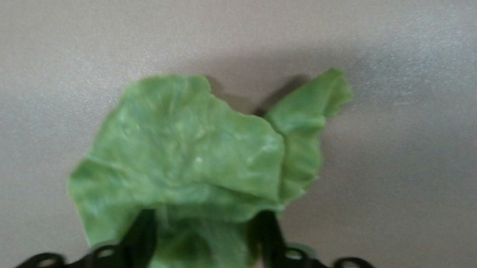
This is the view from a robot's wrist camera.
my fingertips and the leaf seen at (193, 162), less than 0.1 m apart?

Yes.

